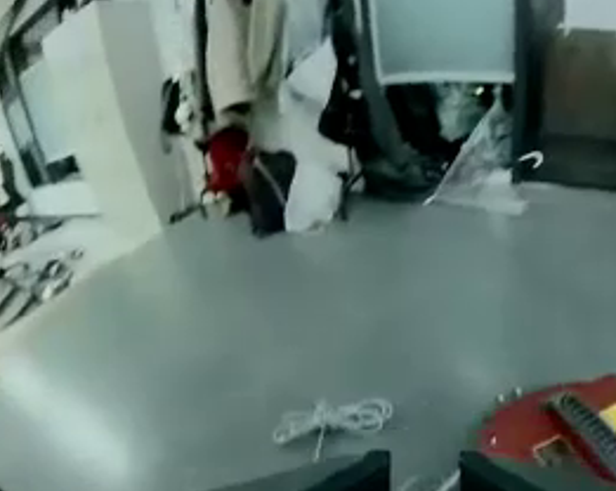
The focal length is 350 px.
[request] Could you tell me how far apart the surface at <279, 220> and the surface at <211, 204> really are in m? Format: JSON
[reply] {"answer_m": 1.0}
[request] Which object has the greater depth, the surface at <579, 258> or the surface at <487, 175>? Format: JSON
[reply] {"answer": "surface at <487, 175>"}
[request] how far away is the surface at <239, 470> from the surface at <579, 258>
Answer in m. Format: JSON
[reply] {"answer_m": 1.5}
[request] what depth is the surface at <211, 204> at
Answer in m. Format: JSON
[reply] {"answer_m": 2.9}
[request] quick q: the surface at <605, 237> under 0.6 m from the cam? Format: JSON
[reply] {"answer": false}
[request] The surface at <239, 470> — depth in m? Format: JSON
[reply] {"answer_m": 0.8}
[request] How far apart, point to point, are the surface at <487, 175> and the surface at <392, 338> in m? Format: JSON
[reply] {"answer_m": 1.3}
